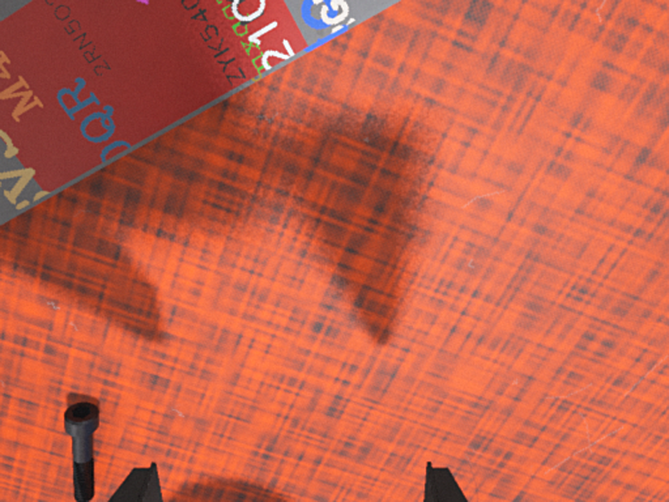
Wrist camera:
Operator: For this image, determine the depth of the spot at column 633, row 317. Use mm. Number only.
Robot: 162
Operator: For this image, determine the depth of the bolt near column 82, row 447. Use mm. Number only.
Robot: 178
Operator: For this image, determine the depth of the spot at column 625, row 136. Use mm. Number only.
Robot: 140
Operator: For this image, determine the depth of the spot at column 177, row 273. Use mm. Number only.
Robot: 159
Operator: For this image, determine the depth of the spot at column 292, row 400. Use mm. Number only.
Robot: 178
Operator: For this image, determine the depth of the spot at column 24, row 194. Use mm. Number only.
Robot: 128
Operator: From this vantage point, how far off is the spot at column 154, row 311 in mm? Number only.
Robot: 164
